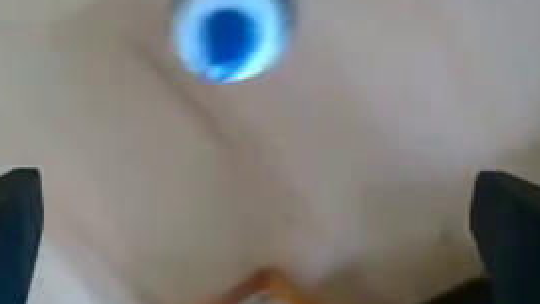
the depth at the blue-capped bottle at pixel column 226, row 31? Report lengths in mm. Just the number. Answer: 166
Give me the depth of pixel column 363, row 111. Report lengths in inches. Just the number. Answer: 11.1
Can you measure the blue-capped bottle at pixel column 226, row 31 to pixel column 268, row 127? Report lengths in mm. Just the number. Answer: 124
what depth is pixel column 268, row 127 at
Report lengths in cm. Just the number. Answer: 28.7
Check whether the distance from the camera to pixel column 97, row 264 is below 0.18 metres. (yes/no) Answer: No.
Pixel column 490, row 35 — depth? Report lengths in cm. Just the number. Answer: 26.6
